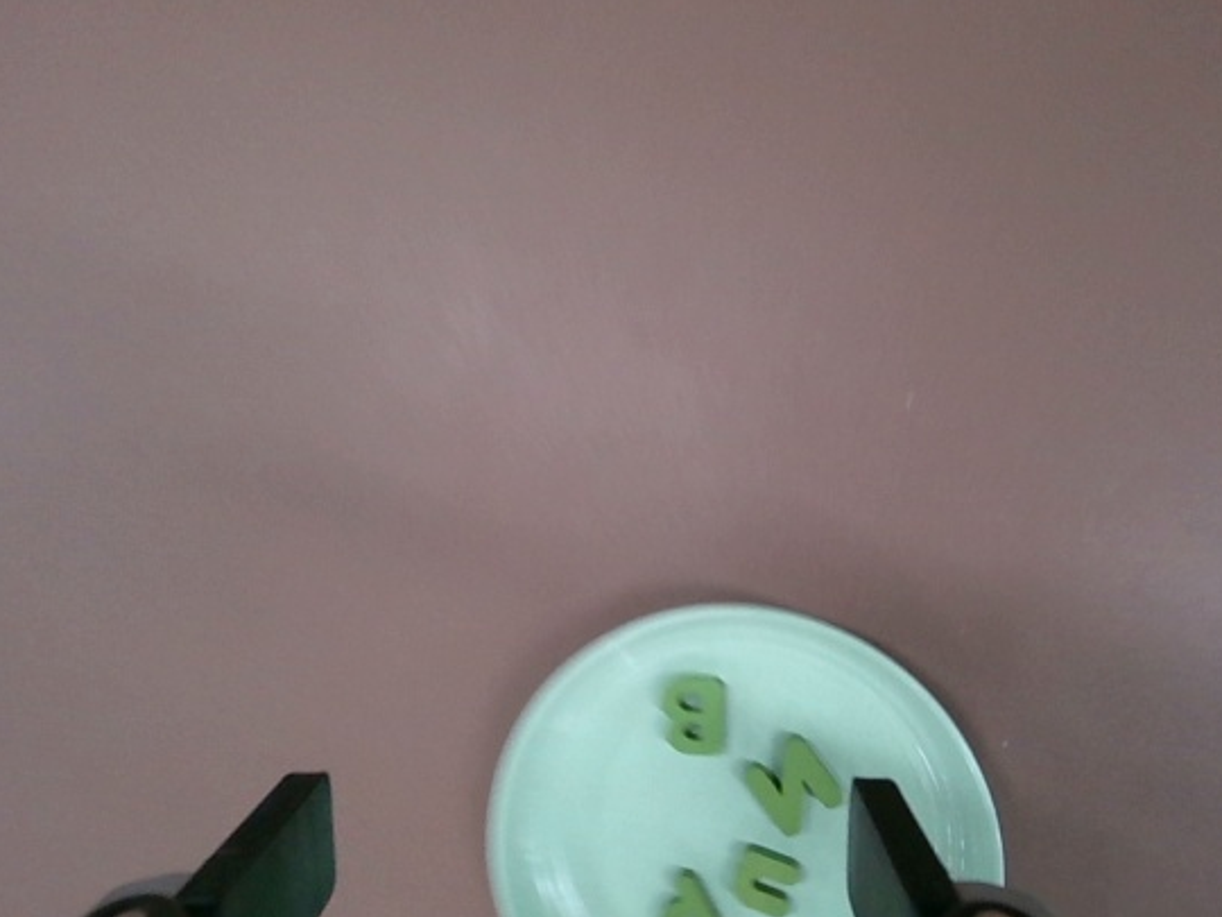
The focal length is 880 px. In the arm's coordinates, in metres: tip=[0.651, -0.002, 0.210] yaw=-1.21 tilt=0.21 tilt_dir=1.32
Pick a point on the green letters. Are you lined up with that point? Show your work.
Green letters: at (698, 714)
Going straight down, the gripper lands at: (707, 657)
Error right in the image ≈ -0.003 m
Error up in the image ≈ -0.023 m
Image right, in the arm's axes = (cos(yaw), sin(yaw)) = (cos(-1.21), sin(-1.21)) = (0.353, -0.936)
Image up, in the arm's axes = (-sin(yaw), cos(yaw)) = (0.936, 0.353)
Move = error right * image right + error up * image up = -0.003 * (0.353, -0.936) + (-0.023) * (0.936, 0.353) = (-0.023, -0.005) m
Goal = tip + move = (0.651, -0.002) + (-0.023, -0.005) = (0.628, -0.007) m
Distance to move = sqrt((-0.023)^2 + (-0.005)^2) = 0.024 m
Lined up (within 0.02 m)? 0.024 >= 0.02, so no
